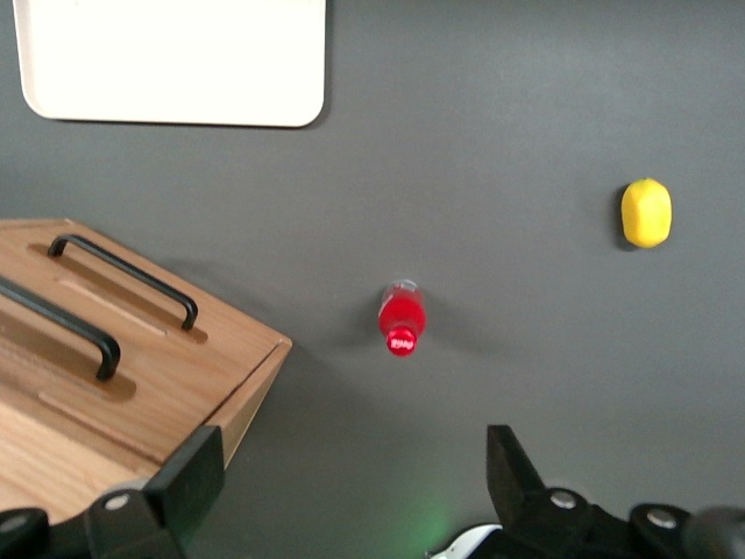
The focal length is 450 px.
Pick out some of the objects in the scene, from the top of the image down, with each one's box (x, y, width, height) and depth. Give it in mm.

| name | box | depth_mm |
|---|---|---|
| white tray | [14, 0, 312, 127] | 545 |
| yellow lemon | [622, 178, 50, 70] | 517 |
| wooden box | [0, 220, 291, 303] | 426 |
| red bottle | [378, 280, 48, 76] | 450 |

